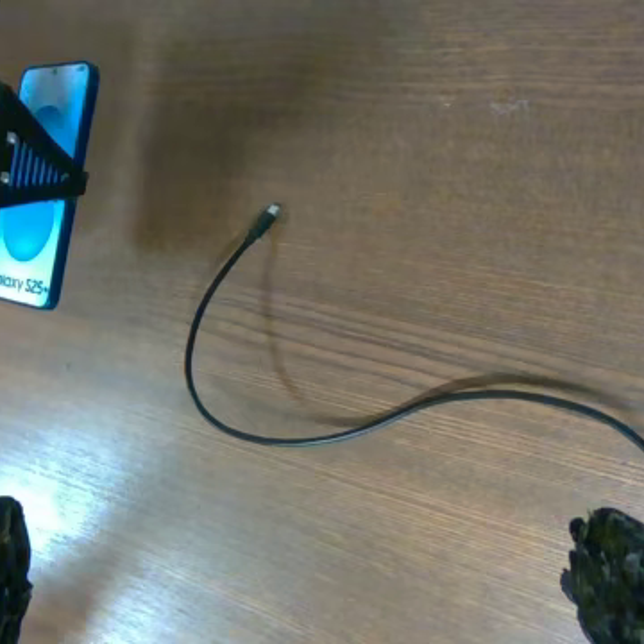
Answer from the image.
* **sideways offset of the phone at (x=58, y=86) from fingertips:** 16 centimetres to the left.
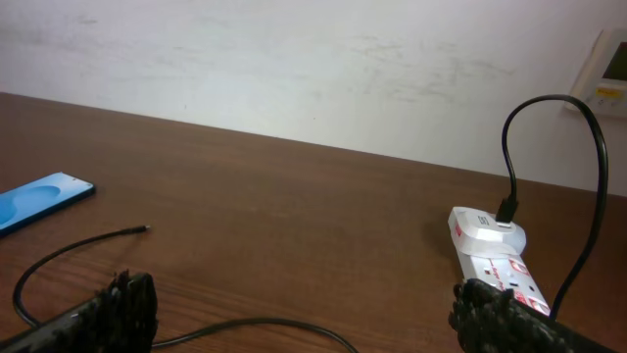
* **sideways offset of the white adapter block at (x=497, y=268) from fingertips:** 19 centimetres to the right.
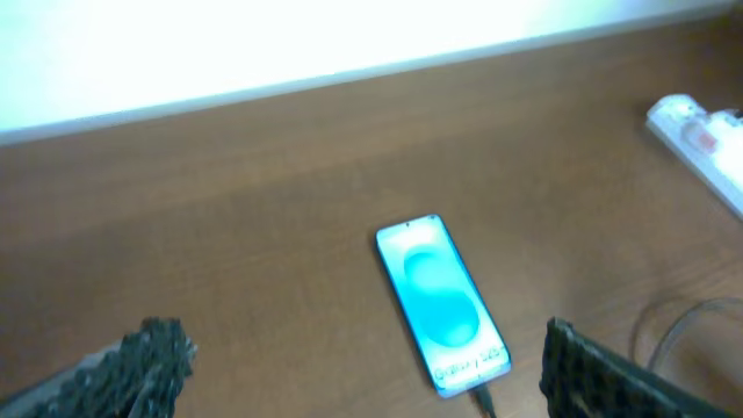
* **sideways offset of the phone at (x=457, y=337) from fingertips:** 8 centimetres to the right.
